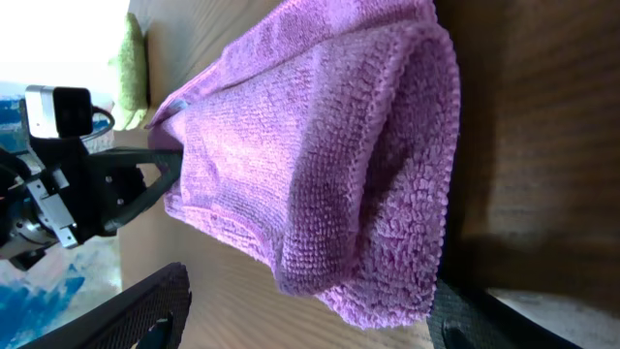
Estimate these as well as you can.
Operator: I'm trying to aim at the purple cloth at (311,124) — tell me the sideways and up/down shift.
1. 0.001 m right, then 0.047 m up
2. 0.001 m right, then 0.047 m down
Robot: 1.
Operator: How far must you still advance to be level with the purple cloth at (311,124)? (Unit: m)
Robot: 0.014 m
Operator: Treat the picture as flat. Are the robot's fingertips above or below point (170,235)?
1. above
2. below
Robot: 2.
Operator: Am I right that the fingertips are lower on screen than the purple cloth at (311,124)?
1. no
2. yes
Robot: 2.
